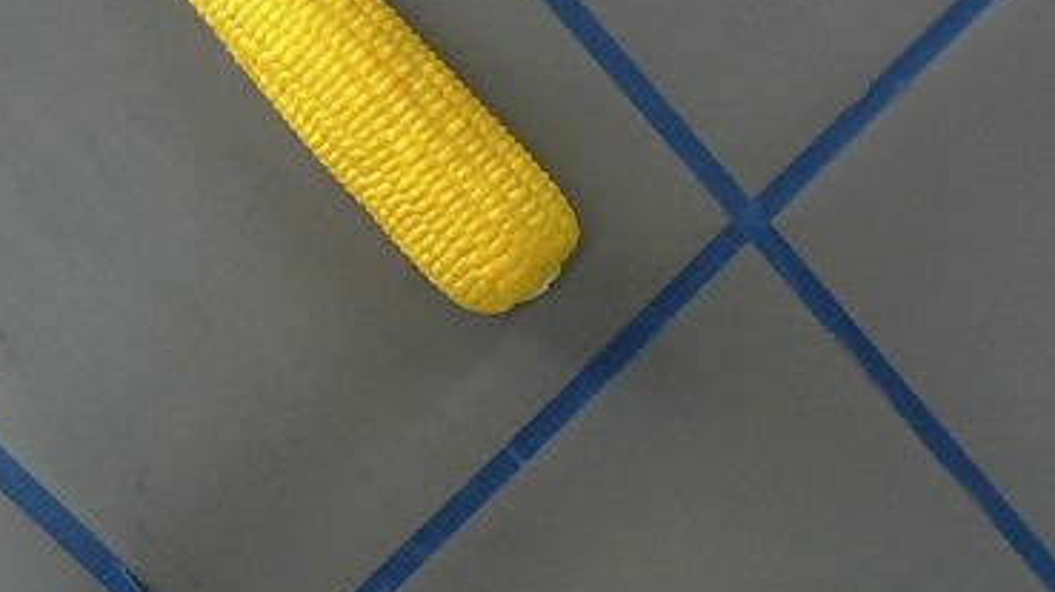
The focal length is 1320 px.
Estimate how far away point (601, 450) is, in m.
0.461
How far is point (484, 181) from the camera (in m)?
0.397
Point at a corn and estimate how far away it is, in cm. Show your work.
Location: (390, 121)
Endpoints: (278, 110), (389, 7)
Span in the image = √((389 - 278)² + (110 - 7)²) = 151 px
Real span ≈ 4.5 cm
Distance from the camera = focal length · real span / span in the image = 1320 · 4.5 / 151 = 39.3 cm
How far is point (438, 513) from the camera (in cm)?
45.1
